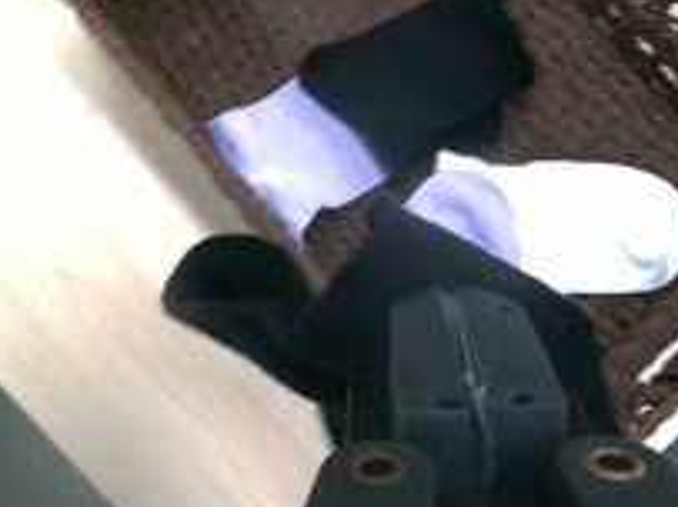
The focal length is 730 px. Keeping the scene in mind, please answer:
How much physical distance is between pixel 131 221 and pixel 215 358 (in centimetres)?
9.7

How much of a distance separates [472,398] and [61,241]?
412 mm

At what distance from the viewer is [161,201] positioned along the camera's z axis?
45.3 centimetres

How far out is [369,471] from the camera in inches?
2.82

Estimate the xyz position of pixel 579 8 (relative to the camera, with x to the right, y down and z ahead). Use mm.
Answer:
(151, -153, 456)

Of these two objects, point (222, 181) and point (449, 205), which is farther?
point (449, 205)

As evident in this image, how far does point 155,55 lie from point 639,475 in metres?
0.433

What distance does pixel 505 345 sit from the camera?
95mm

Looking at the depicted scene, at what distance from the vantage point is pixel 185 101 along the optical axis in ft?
1.479

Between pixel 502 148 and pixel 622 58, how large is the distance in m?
0.096

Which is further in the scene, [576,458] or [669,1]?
[669,1]

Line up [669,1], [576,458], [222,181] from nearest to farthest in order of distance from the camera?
[576,458], [222,181], [669,1]

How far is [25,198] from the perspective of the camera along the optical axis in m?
0.453

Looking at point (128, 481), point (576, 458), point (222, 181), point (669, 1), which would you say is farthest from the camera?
point (128, 481)

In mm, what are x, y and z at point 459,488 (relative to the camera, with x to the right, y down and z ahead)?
(14, 26, 79)

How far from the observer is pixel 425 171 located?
442mm

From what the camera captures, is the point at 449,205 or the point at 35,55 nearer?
the point at 449,205

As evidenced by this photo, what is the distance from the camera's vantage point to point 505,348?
0.094 metres

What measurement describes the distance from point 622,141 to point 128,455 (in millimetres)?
361

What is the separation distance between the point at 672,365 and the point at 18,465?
1.476 feet

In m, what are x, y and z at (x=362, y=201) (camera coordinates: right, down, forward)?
(0.015, -0.031, 0.446)

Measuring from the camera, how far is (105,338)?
0.447 meters

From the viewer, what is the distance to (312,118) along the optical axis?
0.447 meters
